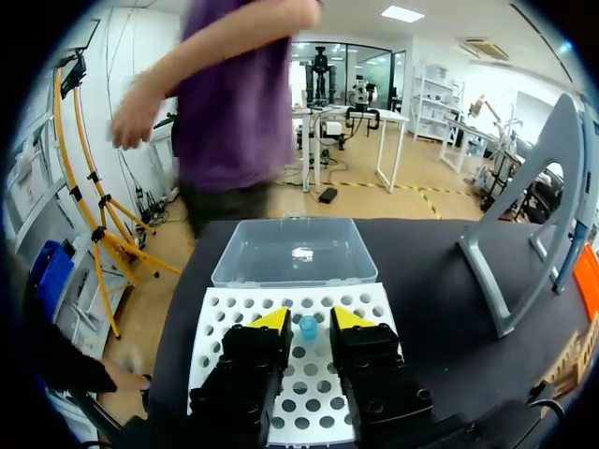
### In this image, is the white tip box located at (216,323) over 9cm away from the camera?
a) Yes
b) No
a)

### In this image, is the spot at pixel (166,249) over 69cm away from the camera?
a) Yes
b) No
a)

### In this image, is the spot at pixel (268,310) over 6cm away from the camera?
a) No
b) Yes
b)

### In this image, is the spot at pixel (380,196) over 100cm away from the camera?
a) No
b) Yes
b)

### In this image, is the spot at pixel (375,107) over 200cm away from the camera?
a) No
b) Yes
b)

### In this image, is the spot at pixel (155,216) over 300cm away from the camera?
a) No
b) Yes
a)

